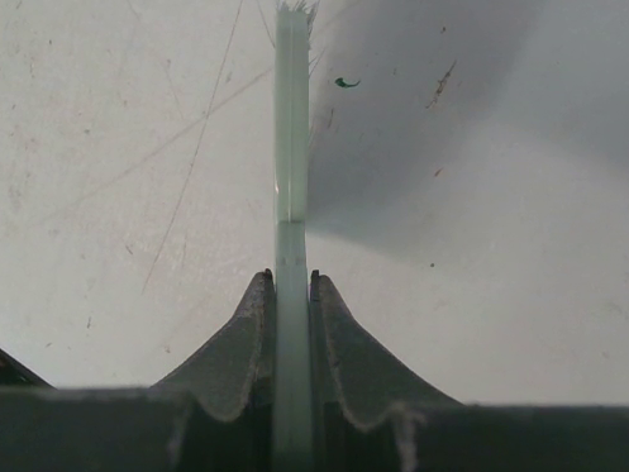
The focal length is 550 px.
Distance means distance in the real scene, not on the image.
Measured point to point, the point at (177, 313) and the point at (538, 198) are 203 mm apart.
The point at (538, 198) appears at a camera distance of 245 mm.
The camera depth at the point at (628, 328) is 240 mm.
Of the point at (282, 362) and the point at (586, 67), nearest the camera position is the point at (282, 362).
